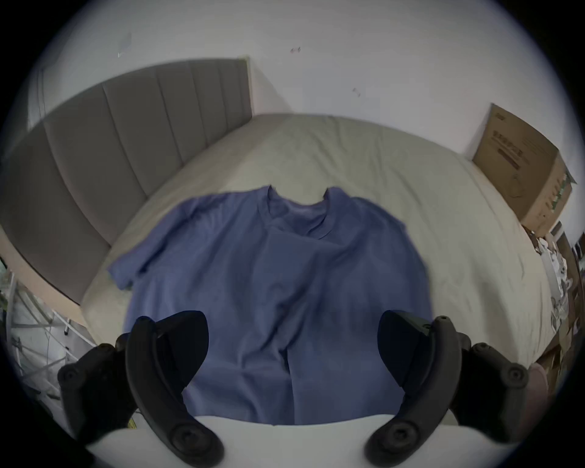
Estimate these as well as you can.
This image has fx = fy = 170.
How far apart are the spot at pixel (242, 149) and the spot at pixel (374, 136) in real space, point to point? 51.1 centimetres.
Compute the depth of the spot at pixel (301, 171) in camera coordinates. 39.3 centimetres.
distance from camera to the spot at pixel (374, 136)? 58.0 centimetres.
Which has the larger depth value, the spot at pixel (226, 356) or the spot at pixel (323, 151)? The spot at pixel (323, 151).
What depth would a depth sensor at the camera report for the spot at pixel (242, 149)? 49.8 centimetres.
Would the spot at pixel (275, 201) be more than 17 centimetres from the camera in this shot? Yes.
